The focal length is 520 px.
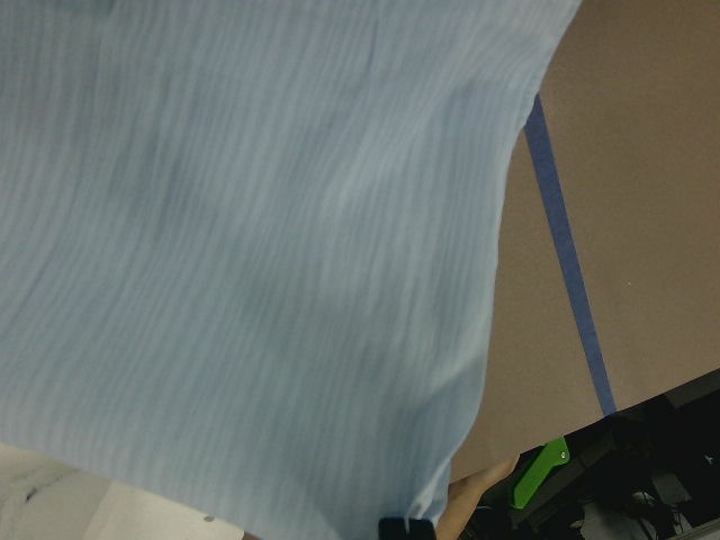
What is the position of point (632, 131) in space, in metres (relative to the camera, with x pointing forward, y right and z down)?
(0.243, 0.127, -0.064)

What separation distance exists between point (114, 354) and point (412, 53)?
15.2cm

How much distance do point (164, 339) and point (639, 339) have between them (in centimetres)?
28.9

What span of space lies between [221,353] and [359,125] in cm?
9.9

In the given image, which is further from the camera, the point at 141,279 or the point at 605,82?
the point at 605,82

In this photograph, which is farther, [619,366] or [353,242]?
[619,366]

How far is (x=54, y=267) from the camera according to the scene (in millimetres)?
187

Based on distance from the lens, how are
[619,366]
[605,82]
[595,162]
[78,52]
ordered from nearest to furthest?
1. [78,52]
2. [605,82]
3. [595,162]
4. [619,366]

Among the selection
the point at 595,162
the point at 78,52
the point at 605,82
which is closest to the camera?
the point at 78,52

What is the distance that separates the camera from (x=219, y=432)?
187 millimetres

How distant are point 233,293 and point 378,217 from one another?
0.062m

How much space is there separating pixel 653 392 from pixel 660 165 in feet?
0.609

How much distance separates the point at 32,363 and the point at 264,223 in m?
0.094

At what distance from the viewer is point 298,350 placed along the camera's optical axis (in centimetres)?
19.6

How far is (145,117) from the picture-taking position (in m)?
0.184

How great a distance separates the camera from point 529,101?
208 mm

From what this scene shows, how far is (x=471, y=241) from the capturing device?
20.3 cm

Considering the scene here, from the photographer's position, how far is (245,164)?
0.624ft

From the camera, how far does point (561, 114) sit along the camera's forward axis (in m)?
0.231

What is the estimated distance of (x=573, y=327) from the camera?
0.316 m

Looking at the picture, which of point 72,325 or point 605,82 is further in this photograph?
point 605,82

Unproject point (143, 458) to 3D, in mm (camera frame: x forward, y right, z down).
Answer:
(179, -75, 66)

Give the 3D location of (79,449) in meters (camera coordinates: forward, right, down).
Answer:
(0.177, -0.096, 0.062)
